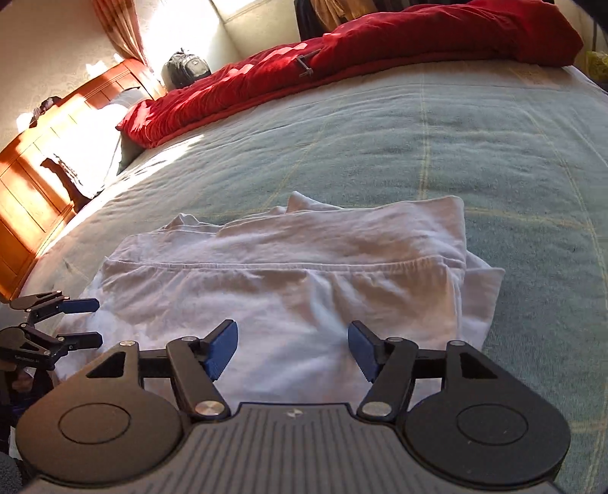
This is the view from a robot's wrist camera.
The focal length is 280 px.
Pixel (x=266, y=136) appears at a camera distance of 19.0in.
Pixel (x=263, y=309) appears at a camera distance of 7.7in.
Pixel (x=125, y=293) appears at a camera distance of 11.7in.
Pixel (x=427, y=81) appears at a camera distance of 15.7in.
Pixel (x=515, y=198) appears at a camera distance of 6.9in.
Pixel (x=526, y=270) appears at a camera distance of 5.4in.
